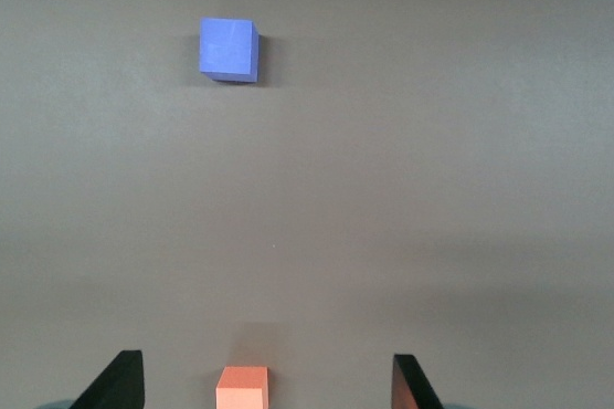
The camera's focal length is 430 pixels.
- What's the spacing between the jaw tips and the blue block seen at (x=226, y=39)? (Unit: centimeters) Roughly is fine. Number only.
= 41
- How far above or below the gripper's pointing line is the orange block seen at (x=242, y=389) in the wrist camera image? (Unit: centimeters) Roughly is fine. Number only. Use signs: + is up.
= -22
- The orange block seen at (x=242, y=389) — left of the gripper or not? Write 1 for yes and 0 for no.
= 1
- I need the approach-axis distance from the fingertips to the orange block seen at (x=242, y=389). (Unit: centimeters) Roughly is fine. Number only.
= 36
